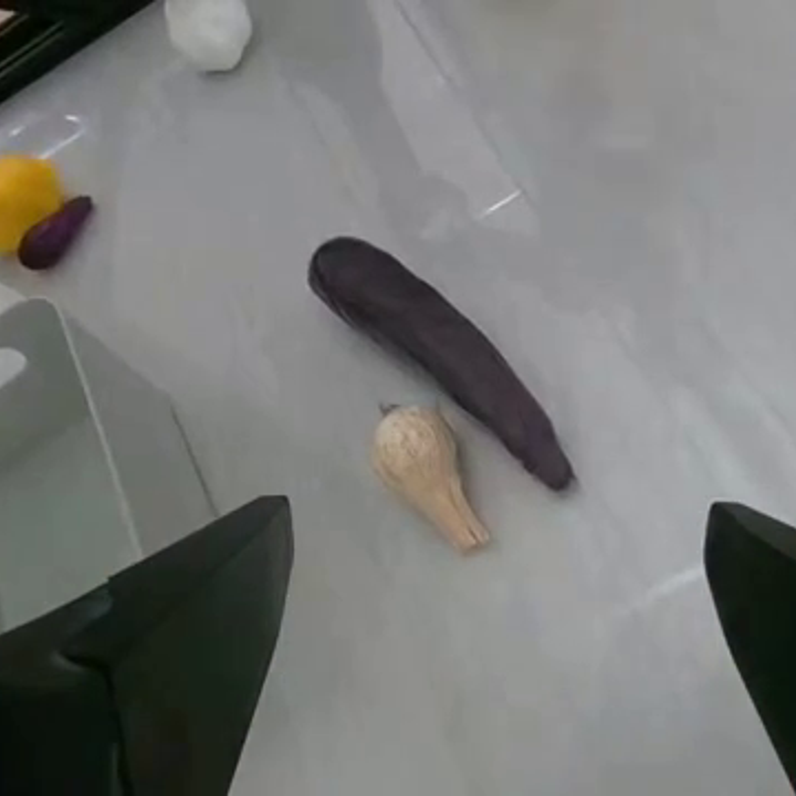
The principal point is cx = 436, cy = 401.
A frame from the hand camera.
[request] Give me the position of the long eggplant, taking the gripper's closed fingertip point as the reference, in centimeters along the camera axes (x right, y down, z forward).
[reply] [-1.1, -4.0, 19.9]
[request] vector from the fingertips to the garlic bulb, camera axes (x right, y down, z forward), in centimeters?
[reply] [-1.3, 1.0, 18.1]
